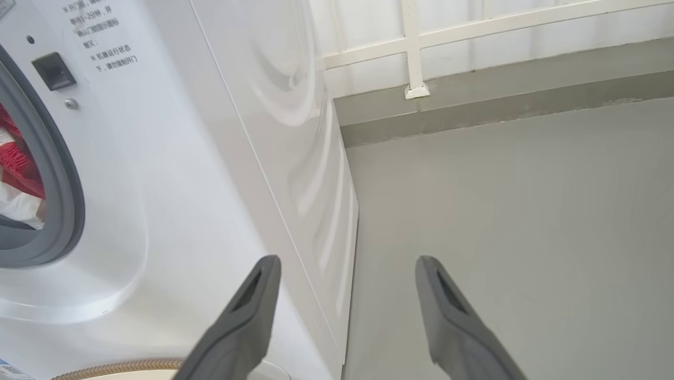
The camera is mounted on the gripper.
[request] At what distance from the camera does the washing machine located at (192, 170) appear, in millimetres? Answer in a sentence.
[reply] The distance between the lens and the washing machine located at (192, 170) is 250mm.
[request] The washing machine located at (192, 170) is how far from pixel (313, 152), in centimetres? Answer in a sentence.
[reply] The Euclidean distance from pixel (313, 152) to the washing machine located at (192, 170) measures 24.9cm.
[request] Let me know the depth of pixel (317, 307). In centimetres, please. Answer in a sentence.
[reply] The estimated depth of pixel (317, 307) from the camera is 40.0cm.
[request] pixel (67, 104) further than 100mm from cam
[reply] Yes.
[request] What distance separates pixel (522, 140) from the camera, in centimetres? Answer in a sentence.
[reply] The estimated depth of pixel (522, 140) from the camera is 90.8cm.
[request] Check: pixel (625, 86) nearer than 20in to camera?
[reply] No.
